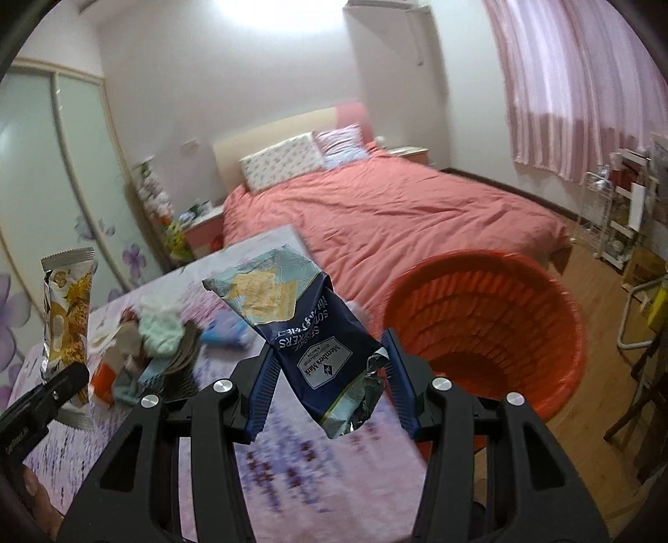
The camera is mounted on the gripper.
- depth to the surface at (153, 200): 181 cm.
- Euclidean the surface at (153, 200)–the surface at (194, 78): 119 cm.
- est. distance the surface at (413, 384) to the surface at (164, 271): 270 cm.
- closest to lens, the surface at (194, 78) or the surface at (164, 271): The surface at (194, 78).
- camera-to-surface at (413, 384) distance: 8 cm.
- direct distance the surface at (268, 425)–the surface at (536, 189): 279 cm.
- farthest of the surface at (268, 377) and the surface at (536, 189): The surface at (536, 189).
